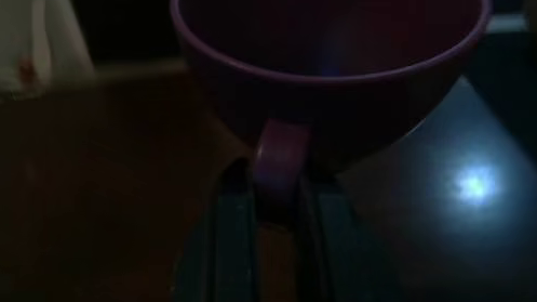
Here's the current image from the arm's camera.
Can you estimate how wide the handle actually is, in centimeters? Round it.
Answer:
The handle has a width of 1 cm.
Camera distance of the handle, in centimeters? Round it.
Answer:
The handle lies at roughly 10 cm from the camera.
Whats the length of the handle
Report lengths in centimeters. Round it.
Answer:
The true length of the handle, not its pixel size, is 2 cm.
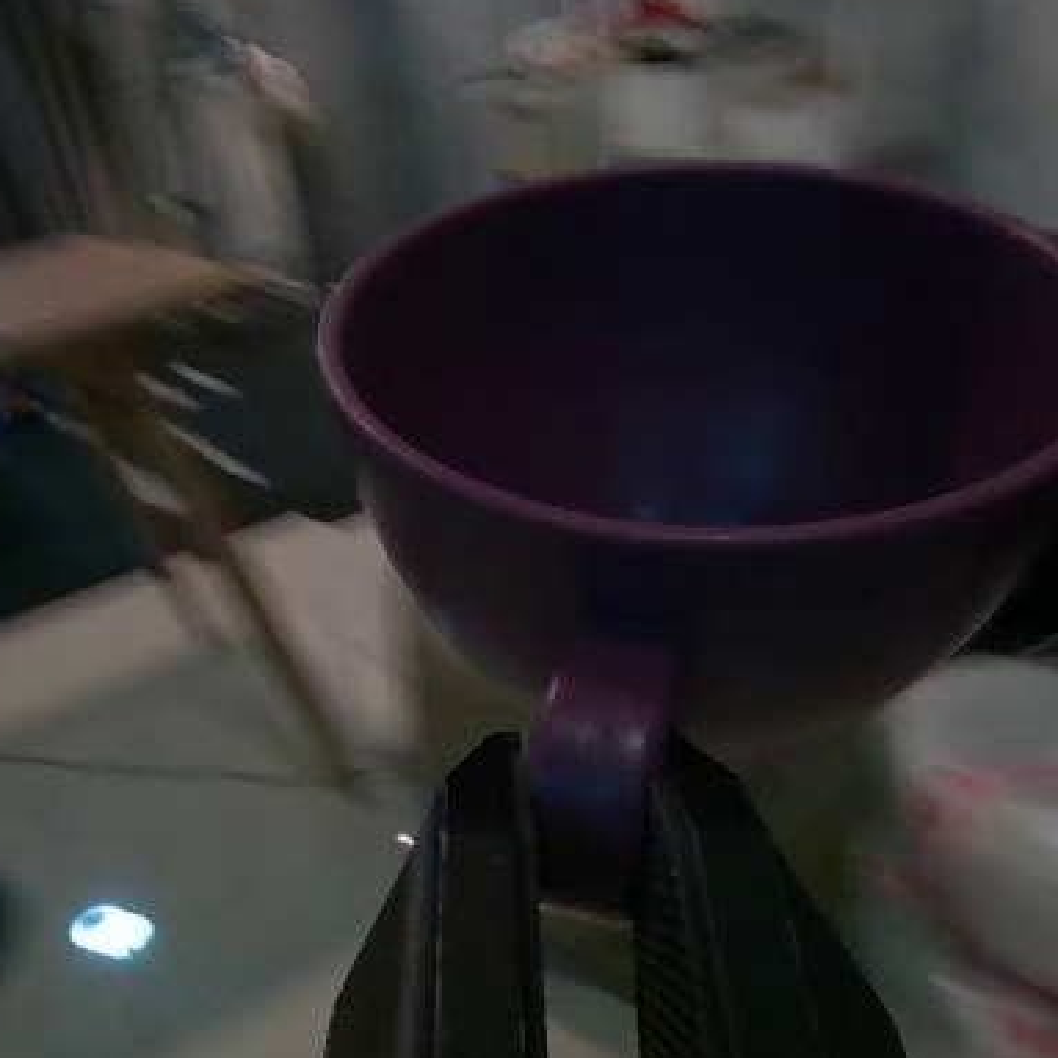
Camera distance of the purple cup, in centimeters? Round it.
Answer:
The purple cup lies at roughly 17 cm from the camera.
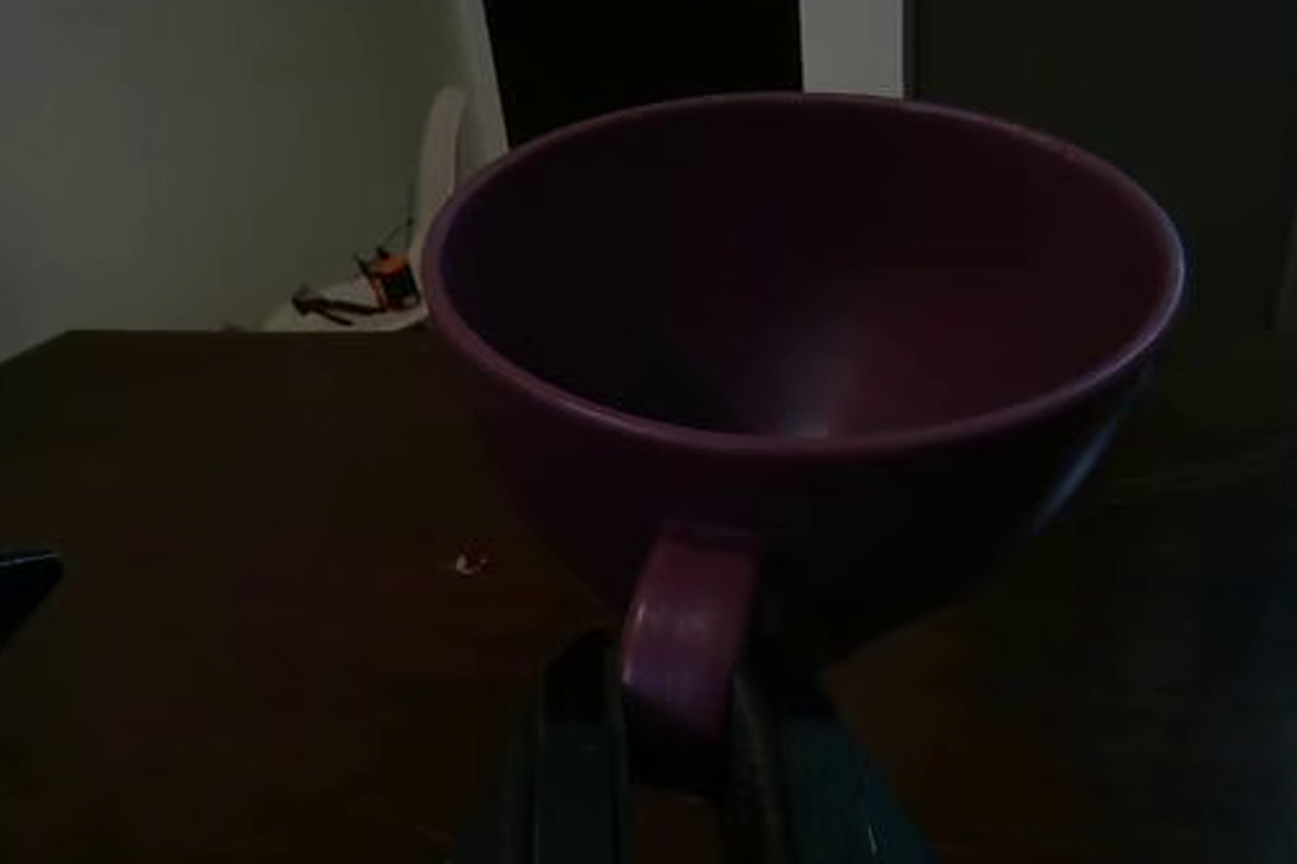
Camera distance of the handle at (697, 589), in centimeters? Round it.
Answer:
The handle at (697, 589) lies at roughly 10 cm from the camera.
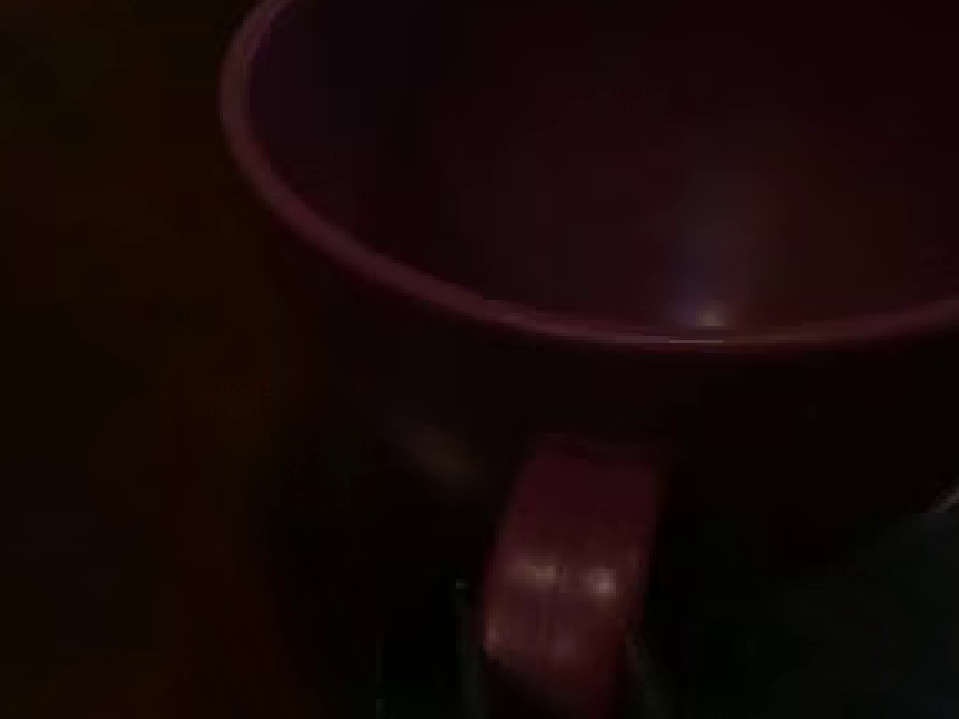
Camera distance of the purple cup, in centimeters? Round it.
Answer:
The purple cup lies at roughly 20 cm from the camera.
